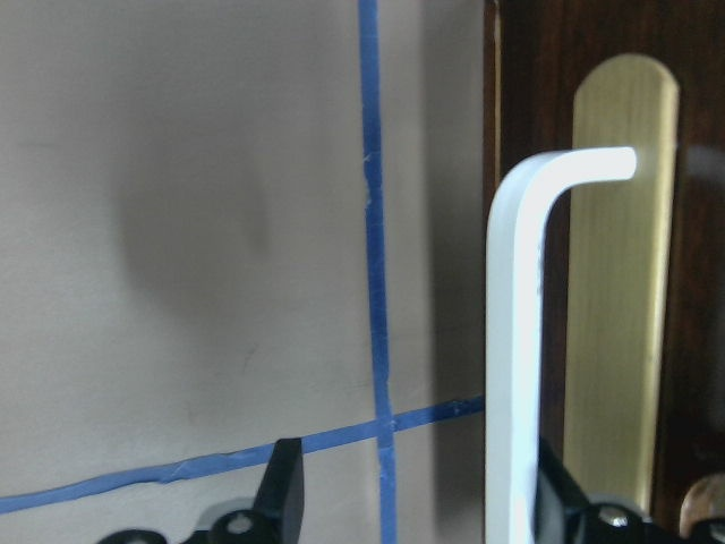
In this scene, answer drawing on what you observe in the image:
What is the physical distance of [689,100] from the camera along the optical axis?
0.461ft

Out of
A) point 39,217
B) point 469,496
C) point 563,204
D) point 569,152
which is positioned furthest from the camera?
point 469,496

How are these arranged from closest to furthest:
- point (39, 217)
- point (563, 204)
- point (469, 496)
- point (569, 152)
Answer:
1. point (569, 152)
2. point (563, 204)
3. point (39, 217)
4. point (469, 496)

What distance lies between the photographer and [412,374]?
295mm

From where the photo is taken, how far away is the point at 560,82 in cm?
18.7

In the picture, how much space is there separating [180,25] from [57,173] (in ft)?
0.270

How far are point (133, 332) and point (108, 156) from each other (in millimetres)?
79

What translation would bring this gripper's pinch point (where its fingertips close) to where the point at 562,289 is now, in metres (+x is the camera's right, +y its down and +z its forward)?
(0.050, -0.053, 0.005)

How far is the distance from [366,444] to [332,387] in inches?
1.62

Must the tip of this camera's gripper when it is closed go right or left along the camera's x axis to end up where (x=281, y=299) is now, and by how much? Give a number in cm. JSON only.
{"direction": "left", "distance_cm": 5.4}

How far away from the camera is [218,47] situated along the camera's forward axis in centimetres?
23.3

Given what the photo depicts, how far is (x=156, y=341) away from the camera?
9.64 inches

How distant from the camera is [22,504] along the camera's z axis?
236 millimetres

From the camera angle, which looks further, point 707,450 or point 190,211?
point 190,211

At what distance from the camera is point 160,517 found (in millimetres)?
259

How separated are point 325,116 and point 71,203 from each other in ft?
0.392

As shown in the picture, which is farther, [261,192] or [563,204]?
[261,192]

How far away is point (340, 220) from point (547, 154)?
143mm

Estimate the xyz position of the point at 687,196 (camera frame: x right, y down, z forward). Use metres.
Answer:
(0.082, -0.020, 0.134)

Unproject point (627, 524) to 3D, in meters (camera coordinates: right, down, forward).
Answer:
(0.052, 0.050, 0.105)

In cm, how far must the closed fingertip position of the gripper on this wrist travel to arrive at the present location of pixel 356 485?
14.8

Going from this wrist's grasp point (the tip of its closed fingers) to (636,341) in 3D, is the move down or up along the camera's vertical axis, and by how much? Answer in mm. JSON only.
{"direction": "up", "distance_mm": 39}

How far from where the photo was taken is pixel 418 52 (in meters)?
0.265

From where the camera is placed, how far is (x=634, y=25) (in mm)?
155

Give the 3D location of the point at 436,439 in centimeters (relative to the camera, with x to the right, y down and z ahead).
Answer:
(4.2, 9.6, 30.7)

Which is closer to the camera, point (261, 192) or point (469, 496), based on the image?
point (261, 192)

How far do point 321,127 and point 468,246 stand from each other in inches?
4.10
